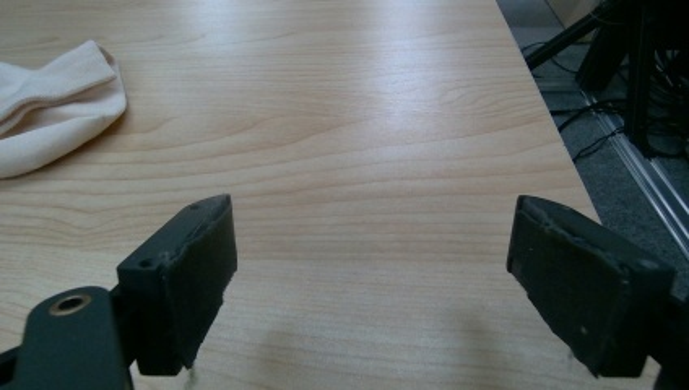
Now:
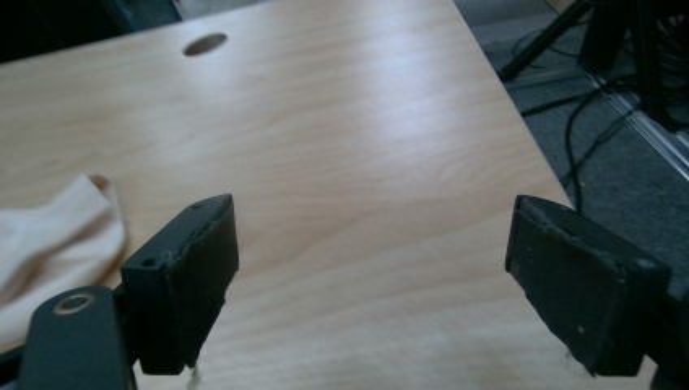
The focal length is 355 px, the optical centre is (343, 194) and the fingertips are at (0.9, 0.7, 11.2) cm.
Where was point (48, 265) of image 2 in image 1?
[44, 115]
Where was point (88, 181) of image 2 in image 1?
[95, 46]
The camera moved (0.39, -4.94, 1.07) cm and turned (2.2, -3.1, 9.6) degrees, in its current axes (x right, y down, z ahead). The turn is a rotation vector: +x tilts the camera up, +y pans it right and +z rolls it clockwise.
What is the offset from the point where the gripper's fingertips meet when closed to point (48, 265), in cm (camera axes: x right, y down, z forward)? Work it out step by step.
Match in image 1: (44, 115)
Lens distortion: small
Corrected for the turn = (44, 115) rotated by (-2.2, 3.1, -9.6) degrees = (69, 179)
Parallax in y = 179 - 265 = -86 px
Pixels from centre = 179 - 194 = -15 px
Depth = (focal length × move down - pixels from centre × move ahead) / parallax = (355 × (-4.94) - (-15) × 1.07) / (-86) = (-1753.7 - (-16.05)) / (-86) = -1737.65 / (-86) = 20.2 cm
Right of the camera ≈ -17.1 cm
Down from the camera ≈ 4.1 cm
Offset = (right, down, depth) - fingertips = (-17.1, 4.1, 20.2) - (0.9, 0.7, 11.2) = (-18.0, 3.4, 9.0) cm
Between the fingers? no
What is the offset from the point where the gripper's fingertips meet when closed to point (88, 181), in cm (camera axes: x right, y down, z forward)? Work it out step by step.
Match in image 1: (95, 46)
Lens distortion: small
Corrected for the turn = (95, 46) rotated by (-2.2, 3.1, -9.6) degrees = (107, 106)
Parallax in y = 106 - 181 = -75 px
Pixels from centre = 106 - 194 = -88 px
Depth = (focal length × move down - pixels from centre × move ahead) / parallax = (355 × (-4.94) - (-88) × 1.07) / (-75) = (-1753.7 - (-94.16)) / (-75) = -1659.54 / (-75) = 22.1 cm
Right of the camera ≈ -16.1 cm
Down from the camera ≈ -0.8 cm
Offset = (right, down, depth) - fingertips = (-16.1, -0.8, 22.1) - (0.9, 0.7, 11.2) = (-17.0, -1.5, 10.9) cm
Between the fingers? no
